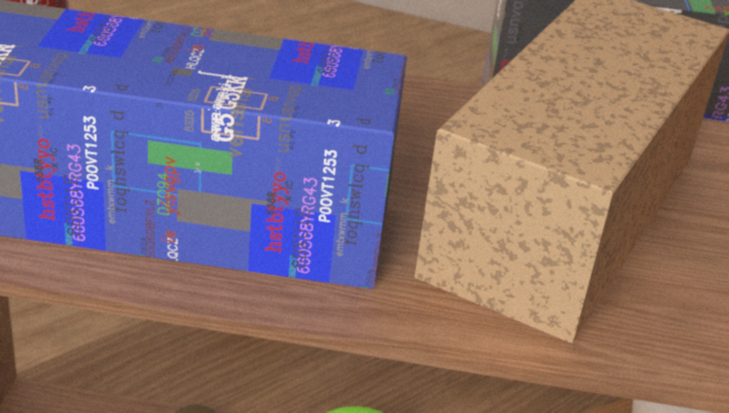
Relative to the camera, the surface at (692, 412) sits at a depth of 31.0 inches.
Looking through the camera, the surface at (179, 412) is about 29.4 inches away.
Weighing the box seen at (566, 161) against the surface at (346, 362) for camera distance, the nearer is the box seen at (566, 161).
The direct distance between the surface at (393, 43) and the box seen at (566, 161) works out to 102.8 inches.
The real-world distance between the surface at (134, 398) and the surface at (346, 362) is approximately 6.3 inches.
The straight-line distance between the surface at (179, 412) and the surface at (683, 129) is 15.1 inches.
